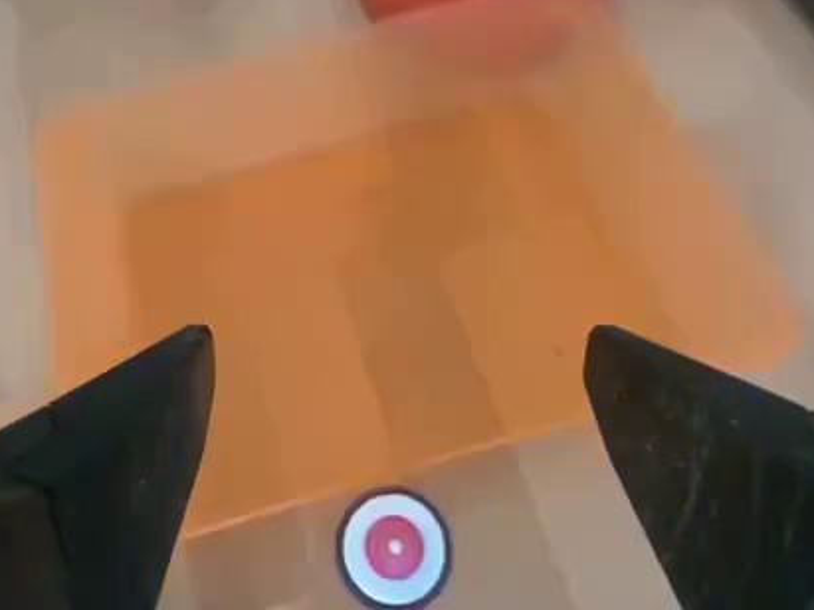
* **jaw tip to the red cap distance (cm):** 17.1
* **tool tip to the orange tray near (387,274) (cm):** 19.5
